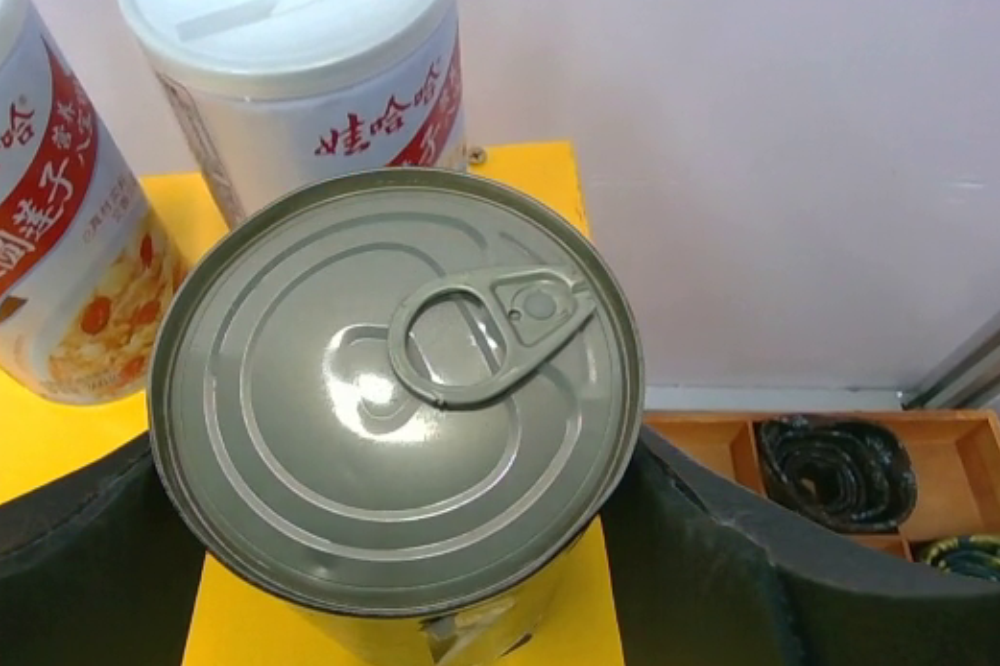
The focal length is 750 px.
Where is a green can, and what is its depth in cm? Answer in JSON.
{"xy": [398, 371], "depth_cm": 10.7}
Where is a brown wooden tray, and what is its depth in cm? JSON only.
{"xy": [970, 484], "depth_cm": 53.6}
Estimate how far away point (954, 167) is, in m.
0.377
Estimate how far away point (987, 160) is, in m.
0.371
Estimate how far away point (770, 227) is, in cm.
42.8
